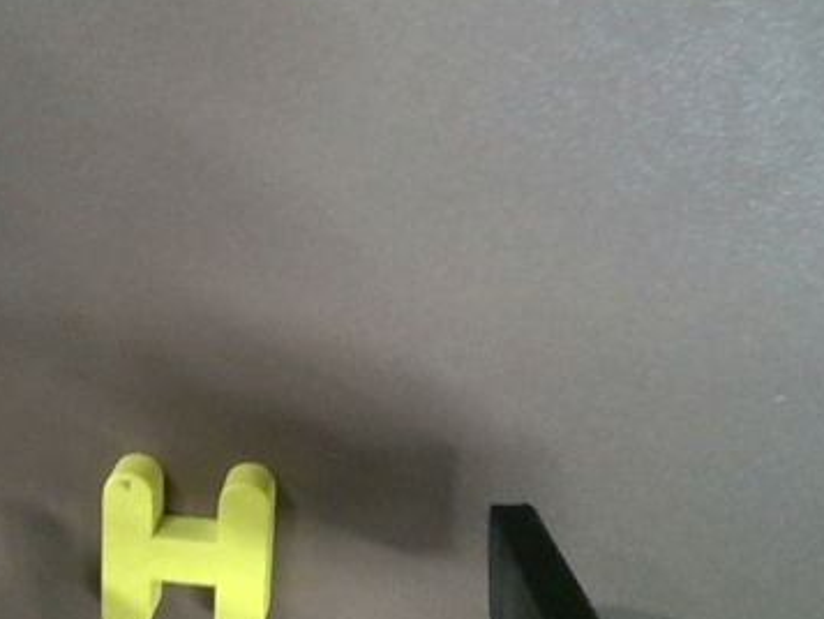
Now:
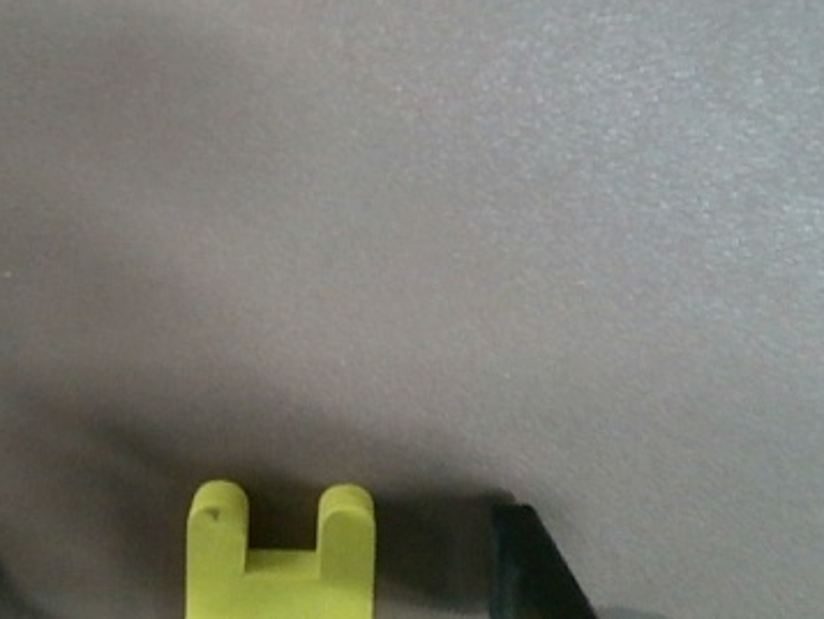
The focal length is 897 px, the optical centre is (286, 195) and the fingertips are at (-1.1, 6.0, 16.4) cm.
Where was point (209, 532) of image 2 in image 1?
[121, 500]
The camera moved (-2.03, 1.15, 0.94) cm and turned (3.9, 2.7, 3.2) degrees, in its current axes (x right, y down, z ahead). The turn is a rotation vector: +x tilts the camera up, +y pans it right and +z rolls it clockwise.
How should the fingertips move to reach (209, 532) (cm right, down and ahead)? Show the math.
Same point in image 1: (121, 500)
Lens distortion: small
With the camera's turn undone = (121, 500) rotated by (-3.9, -2.7, -3.2) degrees = (92, 584)
Disparity in x = 92 − 209 = -117 px
Pixels from centre = 92 − 286 = -194 px
Depth = (focal length × move right − pixels from centre × move ahead) ÷ disparity = (897 × (-2.03) − (-194) × 0.94) ÷ (-117) = (-1820.91 − (-182.36)) ÷ (-117) = -1638.55 ÷ (-117) = 14.0 cm
Right of the camera = (x − centre x) × depth ÷ focal length = (209 − 286) × 14.0 ÷ 897 = -1.2 cm
Down from the camera = (y − centre y) × depth ÷ focal length = (532 − 195) × 14.0 ÷ 897 = 5.3 cm
Offset = (right, down, depth) − fingertips = (-1.2, 5.3, 14.0) − (-1.1, 6.0, 16.4) = (-0.1, -0.7, -2.4) cm
Would closing now pinch that exact spot? yes
